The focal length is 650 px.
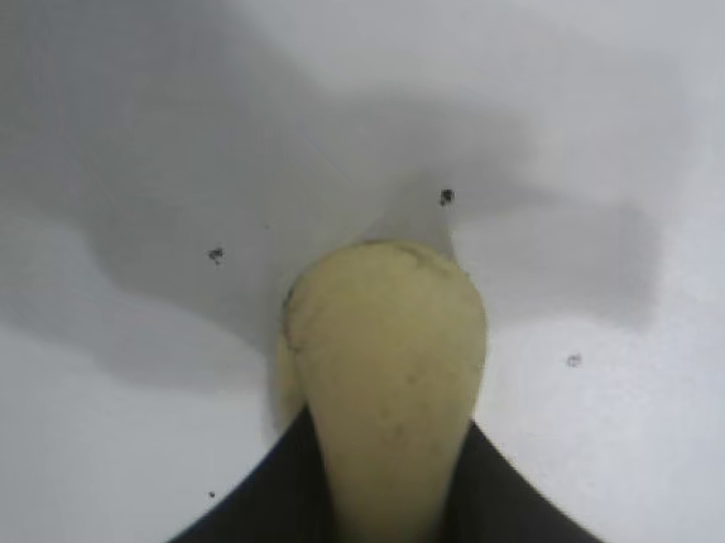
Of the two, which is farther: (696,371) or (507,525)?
(696,371)

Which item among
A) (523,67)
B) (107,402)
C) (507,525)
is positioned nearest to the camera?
(507,525)

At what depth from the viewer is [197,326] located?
128 mm

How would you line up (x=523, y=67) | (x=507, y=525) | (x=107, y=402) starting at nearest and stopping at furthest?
(x=507, y=525) → (x=523, y=67) → (x=107, y=402)

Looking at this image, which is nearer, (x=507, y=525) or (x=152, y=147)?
(x=507, y=525)

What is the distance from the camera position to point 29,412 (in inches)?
5.36

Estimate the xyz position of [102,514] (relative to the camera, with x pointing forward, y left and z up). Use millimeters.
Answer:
(143, 55, -52)

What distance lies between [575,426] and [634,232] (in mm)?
40

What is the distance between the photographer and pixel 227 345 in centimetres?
12.8

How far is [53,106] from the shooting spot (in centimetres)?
11.7

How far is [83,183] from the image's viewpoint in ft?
0.397

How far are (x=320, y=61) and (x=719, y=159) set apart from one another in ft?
0.235

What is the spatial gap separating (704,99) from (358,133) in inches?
2.34

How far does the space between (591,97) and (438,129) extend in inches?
1.05

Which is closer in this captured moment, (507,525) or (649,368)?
(507,525)

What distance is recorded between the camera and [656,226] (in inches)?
4.57

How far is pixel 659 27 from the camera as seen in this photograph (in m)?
0.106

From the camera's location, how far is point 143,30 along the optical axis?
0.368ft

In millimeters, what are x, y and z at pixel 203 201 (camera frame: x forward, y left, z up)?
(120, 29, 13)

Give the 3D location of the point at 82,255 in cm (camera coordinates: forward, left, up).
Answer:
(12.5, 5.3, 0.3)

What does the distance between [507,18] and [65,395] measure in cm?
11.1

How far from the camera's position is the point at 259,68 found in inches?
4.43

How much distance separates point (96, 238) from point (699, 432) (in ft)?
0.401
